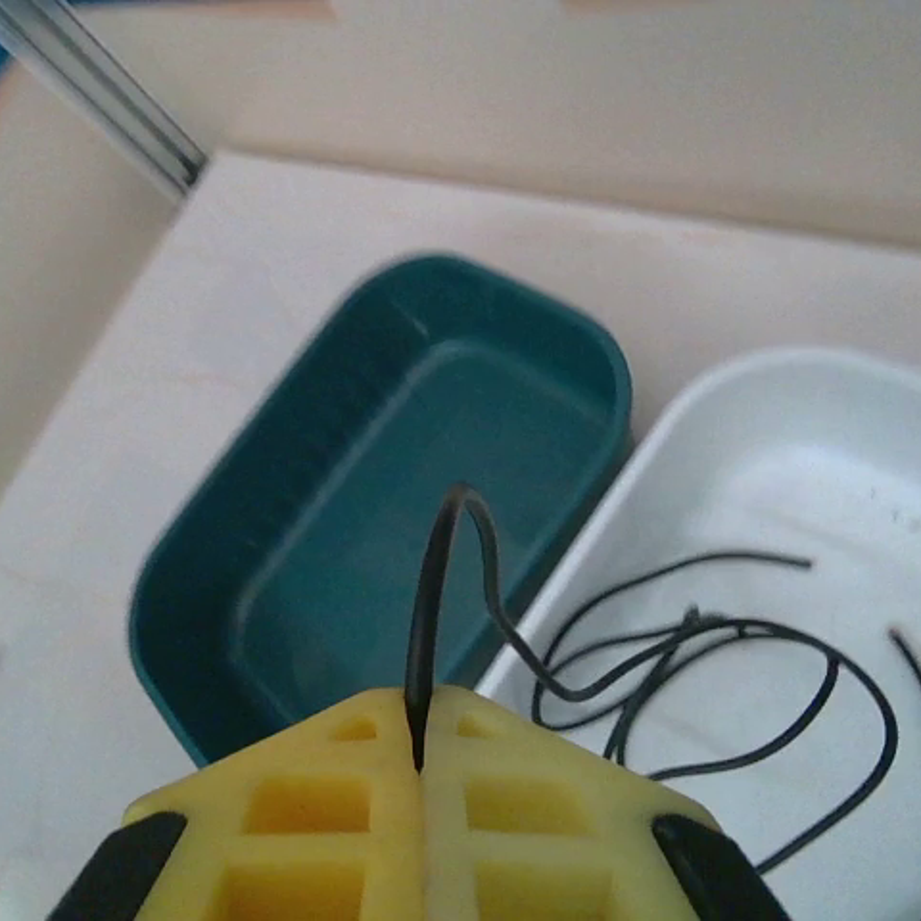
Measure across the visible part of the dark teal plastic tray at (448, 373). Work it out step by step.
Real span ≈ 24.1 cm
Opposite edges: (198, 762), (551, 300)
Span in the image = √((551 - 198)² + (762 - 300)²) = 581 px
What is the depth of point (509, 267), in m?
0.417
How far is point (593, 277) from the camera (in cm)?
38.9
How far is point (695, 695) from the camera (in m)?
0.290
